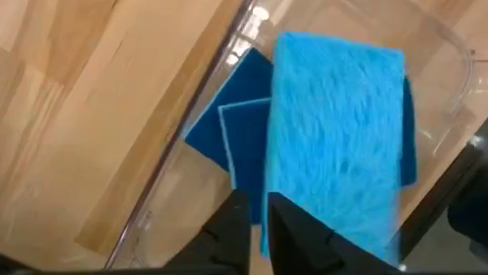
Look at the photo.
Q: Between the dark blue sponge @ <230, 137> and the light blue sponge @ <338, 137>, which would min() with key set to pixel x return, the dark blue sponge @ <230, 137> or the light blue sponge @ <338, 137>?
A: the dark blue sponge
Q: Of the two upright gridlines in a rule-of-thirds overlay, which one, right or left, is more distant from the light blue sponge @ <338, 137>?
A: left
